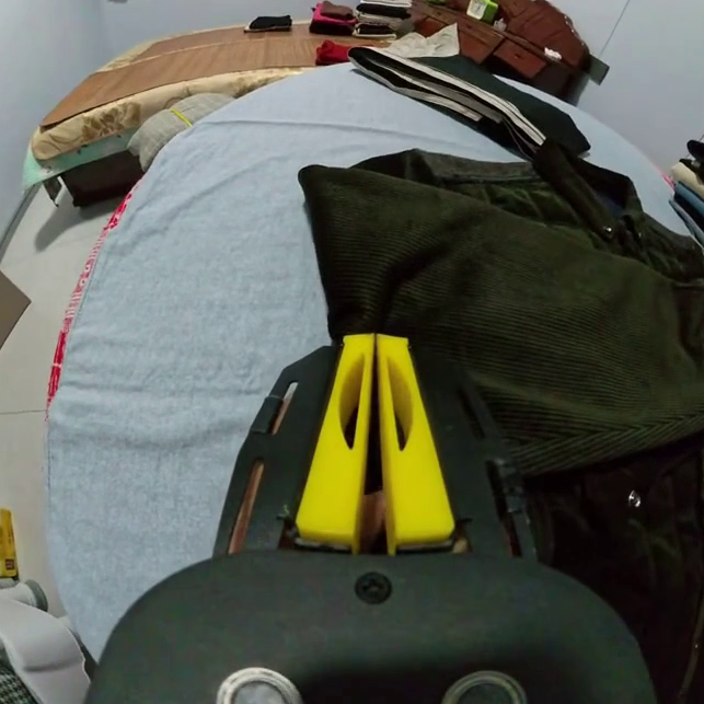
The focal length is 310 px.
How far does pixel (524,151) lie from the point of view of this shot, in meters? 0.285 meters.
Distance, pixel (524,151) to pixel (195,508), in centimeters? 45.1 centimeters.
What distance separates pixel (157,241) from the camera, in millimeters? 187 millimeters.
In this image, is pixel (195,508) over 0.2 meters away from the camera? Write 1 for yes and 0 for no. 0
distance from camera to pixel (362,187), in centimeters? 20.2 centimeters.
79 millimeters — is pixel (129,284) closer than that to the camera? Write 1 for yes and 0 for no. 0
